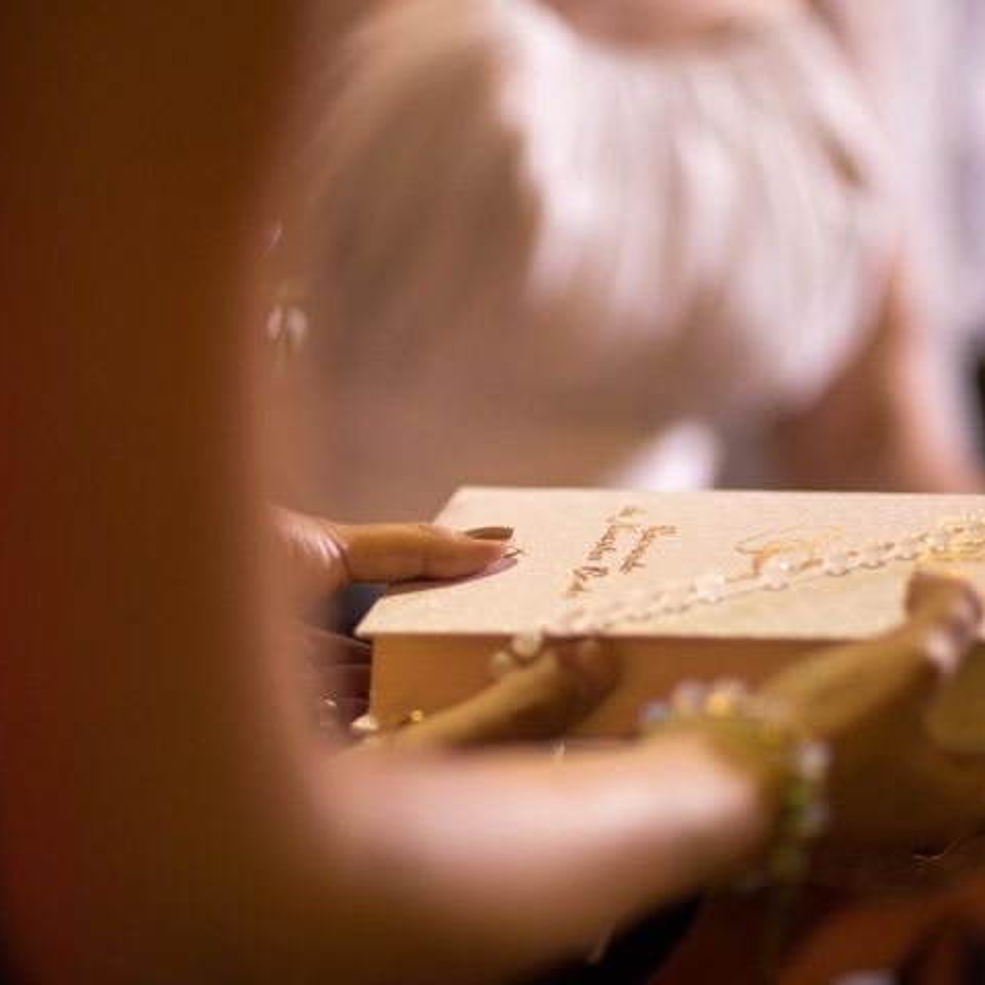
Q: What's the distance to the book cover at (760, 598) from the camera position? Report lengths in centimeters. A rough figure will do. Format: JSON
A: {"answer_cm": 108}
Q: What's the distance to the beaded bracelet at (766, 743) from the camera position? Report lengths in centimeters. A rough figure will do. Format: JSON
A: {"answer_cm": 94}
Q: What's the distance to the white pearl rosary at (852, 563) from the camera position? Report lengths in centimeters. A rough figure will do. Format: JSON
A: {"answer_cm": 111}
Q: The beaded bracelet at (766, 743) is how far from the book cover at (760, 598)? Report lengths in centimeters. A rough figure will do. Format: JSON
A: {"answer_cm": 15}
